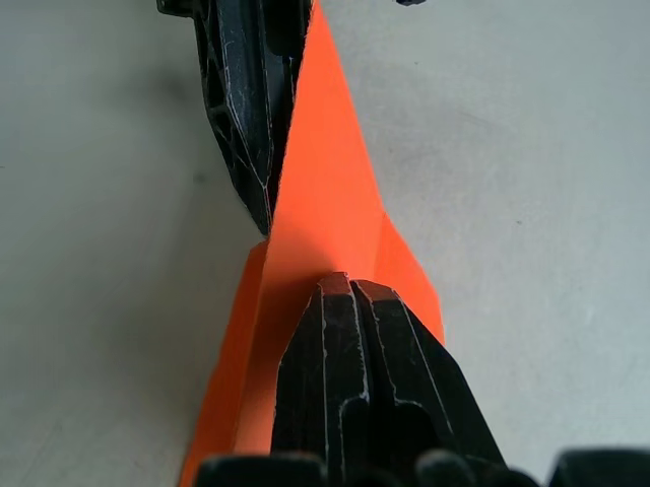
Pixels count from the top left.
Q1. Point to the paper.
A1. (325, 203)

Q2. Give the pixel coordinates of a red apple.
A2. The camera can't see the red apple from here.

